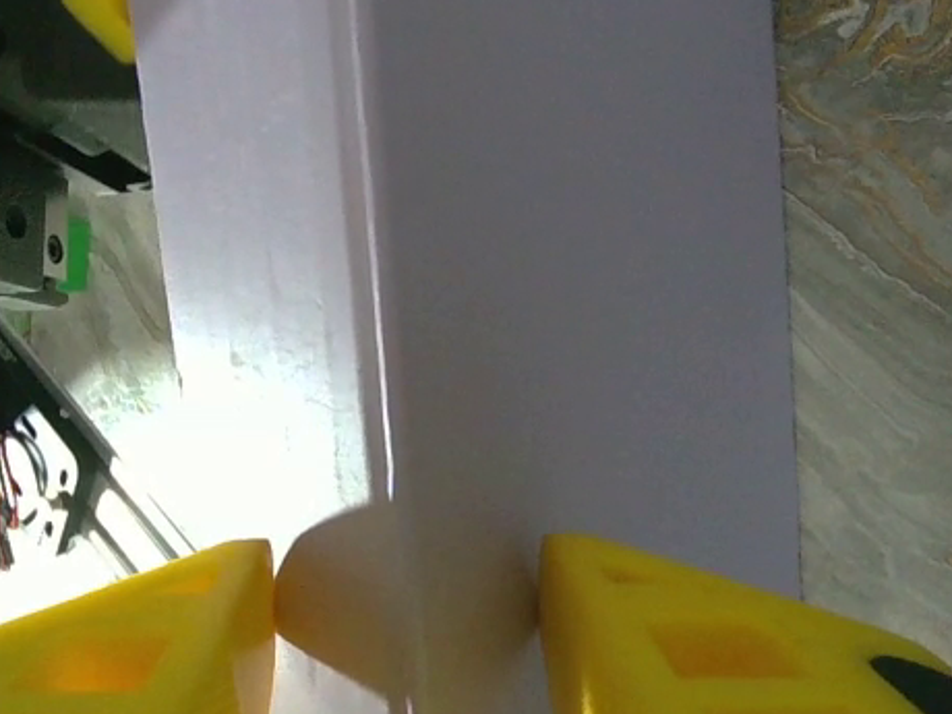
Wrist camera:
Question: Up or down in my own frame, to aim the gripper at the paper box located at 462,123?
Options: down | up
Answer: up

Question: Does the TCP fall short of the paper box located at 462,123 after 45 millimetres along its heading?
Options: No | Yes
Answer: No

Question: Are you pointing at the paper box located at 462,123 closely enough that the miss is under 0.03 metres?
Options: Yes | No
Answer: No

